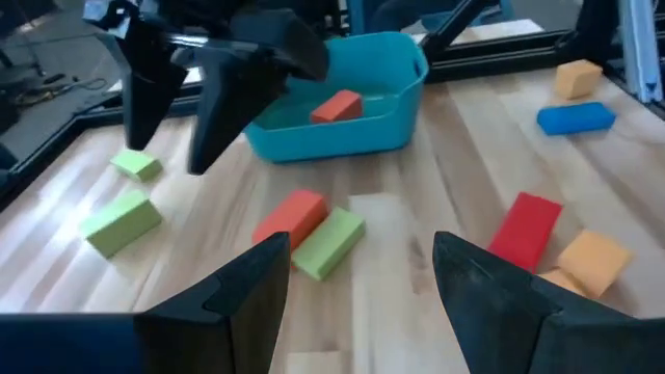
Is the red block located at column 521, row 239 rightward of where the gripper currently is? yep
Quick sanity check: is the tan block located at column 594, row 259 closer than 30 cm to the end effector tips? yep
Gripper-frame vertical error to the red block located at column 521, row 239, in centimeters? 5.2 cm down
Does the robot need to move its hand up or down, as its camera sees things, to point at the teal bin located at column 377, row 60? up
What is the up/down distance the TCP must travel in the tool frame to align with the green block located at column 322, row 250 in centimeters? 7.8 cm down
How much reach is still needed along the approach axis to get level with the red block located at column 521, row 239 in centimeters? ~10.3 cm
